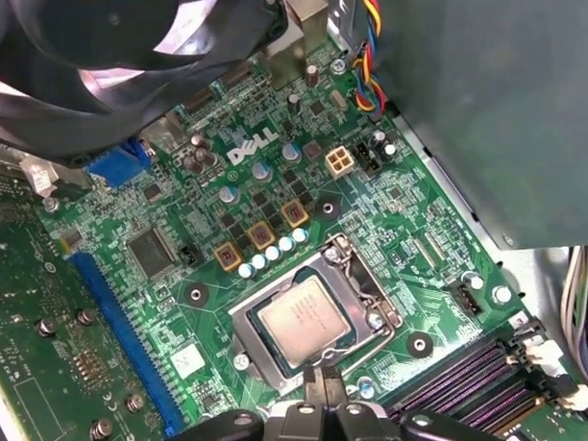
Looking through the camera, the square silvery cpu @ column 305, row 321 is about seventeen centimetres away.
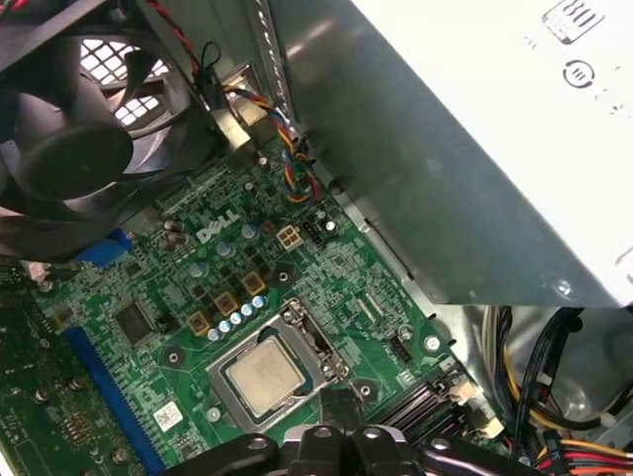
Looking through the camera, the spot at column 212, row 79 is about fourteen centimetres away.
